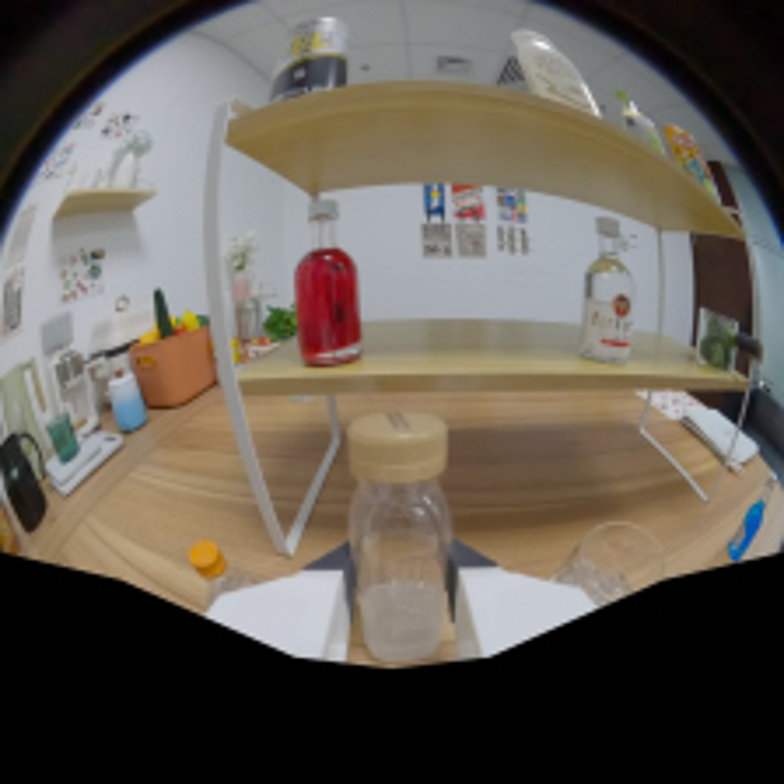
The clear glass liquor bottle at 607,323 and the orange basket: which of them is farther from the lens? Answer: orange basket
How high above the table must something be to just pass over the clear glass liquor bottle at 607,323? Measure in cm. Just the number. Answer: 25.0
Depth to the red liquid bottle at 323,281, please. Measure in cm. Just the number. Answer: 15.6
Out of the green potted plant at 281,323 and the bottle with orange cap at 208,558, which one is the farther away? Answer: green potted plant
